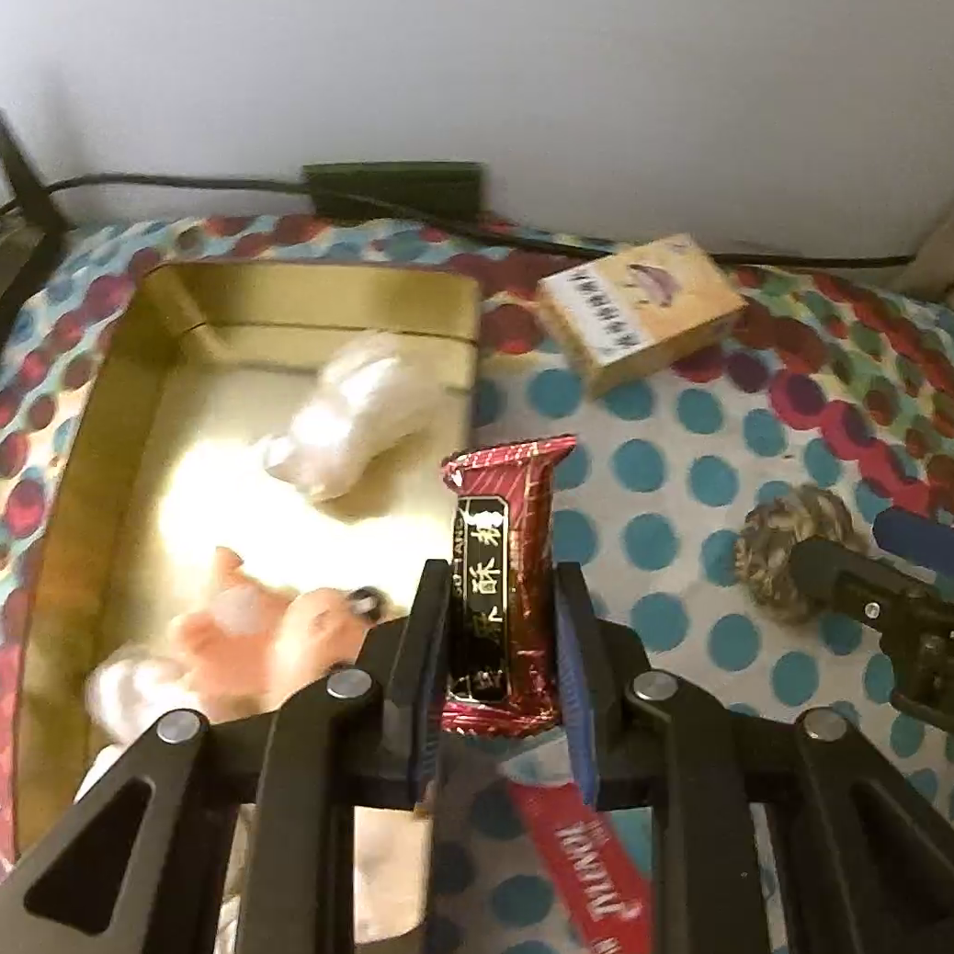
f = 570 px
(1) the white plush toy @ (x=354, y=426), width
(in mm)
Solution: about 37 millimeters
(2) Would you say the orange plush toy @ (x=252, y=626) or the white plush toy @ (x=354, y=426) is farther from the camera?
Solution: the white plush toy
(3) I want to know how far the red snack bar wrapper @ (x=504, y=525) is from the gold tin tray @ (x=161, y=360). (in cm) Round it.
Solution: about 21 centimeters
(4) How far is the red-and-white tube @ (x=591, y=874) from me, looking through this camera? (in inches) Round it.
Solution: about 6 inches
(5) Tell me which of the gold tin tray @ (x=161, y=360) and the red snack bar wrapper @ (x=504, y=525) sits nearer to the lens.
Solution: the red snack bar wrapper
